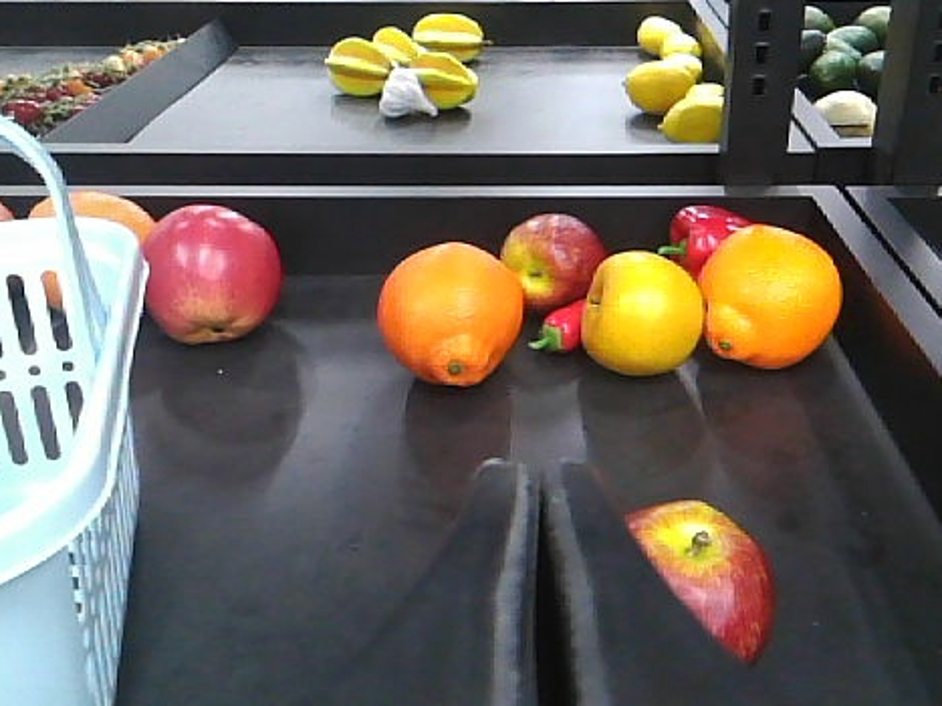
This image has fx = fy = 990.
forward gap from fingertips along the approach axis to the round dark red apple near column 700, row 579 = 0.226 meters
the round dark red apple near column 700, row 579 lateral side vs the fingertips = Right
